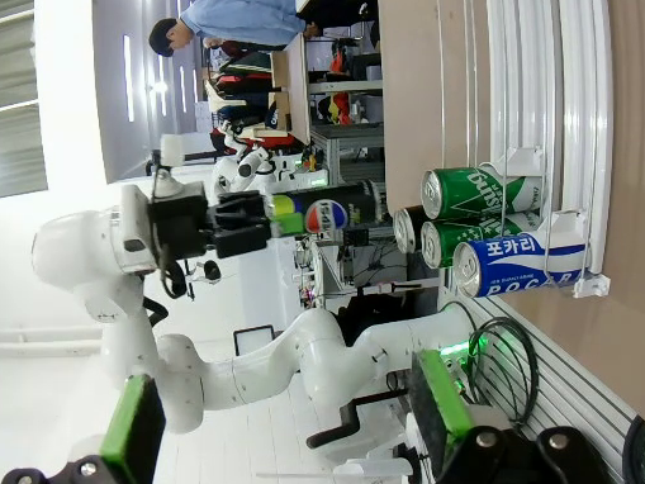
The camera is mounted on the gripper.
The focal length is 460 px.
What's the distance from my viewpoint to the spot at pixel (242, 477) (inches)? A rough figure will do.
106 inches
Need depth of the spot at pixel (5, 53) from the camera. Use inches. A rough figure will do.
126 inches
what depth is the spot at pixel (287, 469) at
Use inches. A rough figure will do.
110 inches
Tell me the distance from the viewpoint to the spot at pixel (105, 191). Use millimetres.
3906 millimetres
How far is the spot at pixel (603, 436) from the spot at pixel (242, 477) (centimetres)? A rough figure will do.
264 centimetres
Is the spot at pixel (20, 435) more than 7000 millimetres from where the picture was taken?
No
